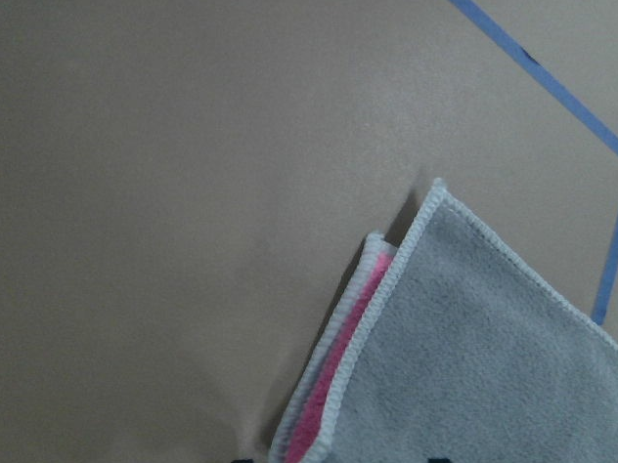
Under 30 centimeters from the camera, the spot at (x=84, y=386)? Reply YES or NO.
YES
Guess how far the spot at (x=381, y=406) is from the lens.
17.8 centimeters
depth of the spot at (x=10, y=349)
13.7 centimeters
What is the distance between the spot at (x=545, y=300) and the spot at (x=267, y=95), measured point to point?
16.5 centimeters
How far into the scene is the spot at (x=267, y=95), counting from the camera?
17.9 centimeters
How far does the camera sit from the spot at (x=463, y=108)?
21.8 centimeters
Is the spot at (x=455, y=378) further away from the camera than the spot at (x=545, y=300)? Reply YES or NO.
NO
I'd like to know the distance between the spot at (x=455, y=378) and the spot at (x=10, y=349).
16.5 centimeters
